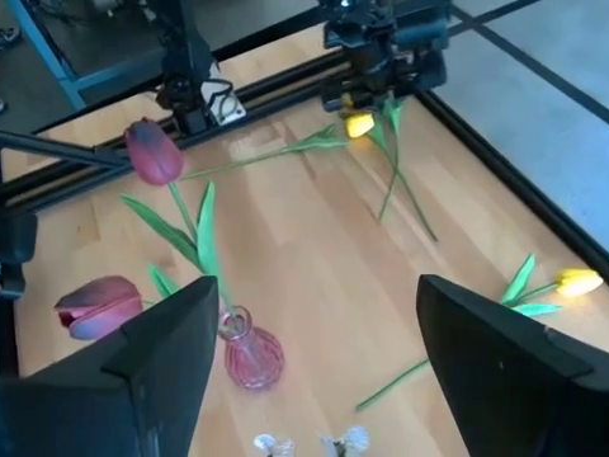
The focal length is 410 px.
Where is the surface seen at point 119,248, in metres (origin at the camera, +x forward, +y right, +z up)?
(0.608, -0.280, -0.030)

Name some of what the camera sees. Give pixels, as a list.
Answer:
- pink ribbed glass vase [251, 357]

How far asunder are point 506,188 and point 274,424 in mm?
454

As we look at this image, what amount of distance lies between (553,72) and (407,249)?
189.5cm

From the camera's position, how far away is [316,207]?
2.041ft

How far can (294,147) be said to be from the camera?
2.246 feet

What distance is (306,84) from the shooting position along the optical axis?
2.459ft

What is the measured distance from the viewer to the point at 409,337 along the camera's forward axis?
51.1 cm

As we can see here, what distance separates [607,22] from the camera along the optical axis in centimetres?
213.2

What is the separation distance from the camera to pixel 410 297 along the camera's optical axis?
21.16 inches

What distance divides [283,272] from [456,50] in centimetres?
200.4

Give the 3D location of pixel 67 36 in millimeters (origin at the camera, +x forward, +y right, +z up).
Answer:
(2089, -1253, 1019)

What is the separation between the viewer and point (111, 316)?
0.21m

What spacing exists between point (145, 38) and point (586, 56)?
84.09 inches

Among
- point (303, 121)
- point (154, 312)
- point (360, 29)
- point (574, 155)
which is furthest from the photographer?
point (574, 155)

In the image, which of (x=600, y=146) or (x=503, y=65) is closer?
(x=600, y=146)

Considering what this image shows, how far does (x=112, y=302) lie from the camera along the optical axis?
213 millimetres

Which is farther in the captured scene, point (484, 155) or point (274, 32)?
point (274, 32)
